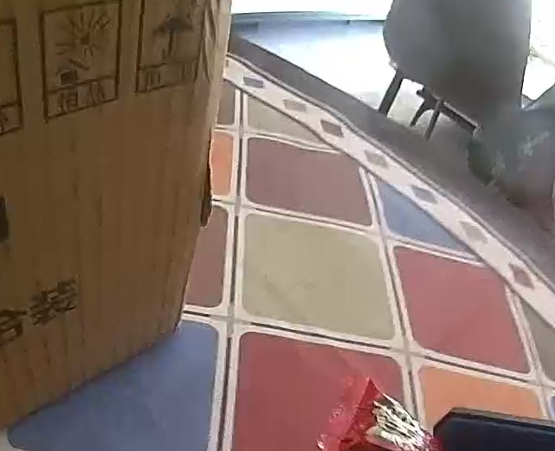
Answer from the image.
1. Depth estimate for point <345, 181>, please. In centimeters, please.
30.4 centimeters.
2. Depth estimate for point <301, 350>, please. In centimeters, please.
20.2 centimeters.
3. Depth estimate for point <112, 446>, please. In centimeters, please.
15.3 centimeters.
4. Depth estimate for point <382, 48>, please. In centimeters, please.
286.4 centimeters.
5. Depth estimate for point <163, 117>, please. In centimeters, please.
11.9 centimeters.
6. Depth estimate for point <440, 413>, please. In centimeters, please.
19.6 centimeters.
